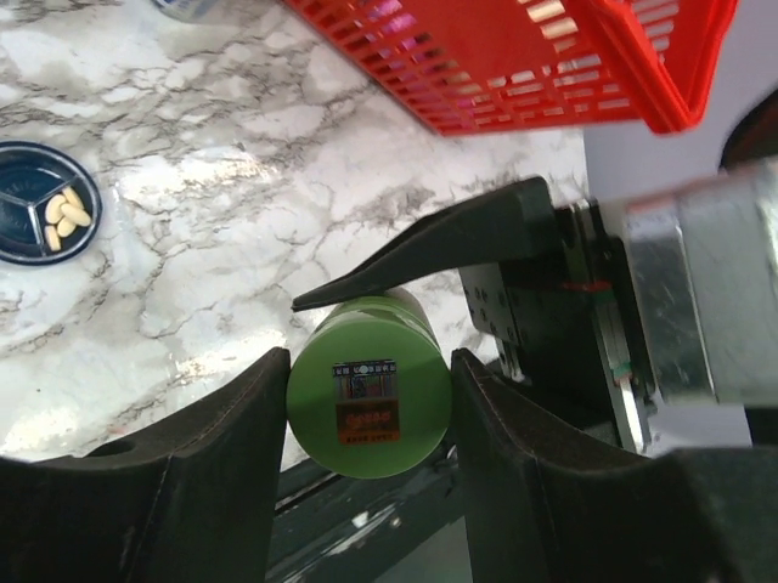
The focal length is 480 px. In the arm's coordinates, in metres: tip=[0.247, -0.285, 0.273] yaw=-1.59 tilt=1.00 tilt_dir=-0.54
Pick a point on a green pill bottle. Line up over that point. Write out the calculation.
Green pill bottle: pixel (368, 391)
Going straight down, the gripper lands at: (371, 357)
Error right in the picture ≈ -0.007 m
Error up in the picture ≈ -0.007 m
Picture right, in the arm's axes = (cos(yaw), sin(yaw)) = (cos(-1.59), sin(-1.59)) = (-0.019, -1.000)
Picture up, in the arm's axes = (-sin(yaw), cos(yaw)) = (1.000, -0.019)
Move = error right × picture right + error up × picture up = -0.007 × (-0.019, -1.000) + (-0.007) × (1.000, -0.019) = (-0.007, 0.007) m
New position = tip + move = (0.247, -0.285) + (-0.007, 0.007) = (0.240, -0.278) m
Length of the move = √((-0.007)² + 0.007²) = 0.010 m
Already lined up (within 0.02 m)? 0.010 < 0.02, so yes
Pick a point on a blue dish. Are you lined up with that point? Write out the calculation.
Blue dish: pixel (37, 170)
Going straight down, the gripper lands at: (371, 357)
Error right in the picture ≈ -0.078 m
Error up in the picture ≈ 0.091 m
Picture right, in the arm's axes = (cos(yaw), sin(yaw)) = (cos(-1.59), sin(-1.59)) = (-0.019, -1.000)
Picture up, in the arm's axes = (-sin(yaw), cos(yaw)) = (1.000, -0.019)
Move = error right × picture right + error up × picture up = -0.078 × (-0.019, -1.000) + 0.091 × (1.000, -0.019) = (0.092, 0.076) m
New position = tip + move = (0.247, -0.285) + (0.092, 0.076) = (0.339, -0.209) m
Length of the move = √(0.092² + 0.076²) = 0.119 m
Lined up (within 0.02 m)? 0.119 ≥ 0.02, so no
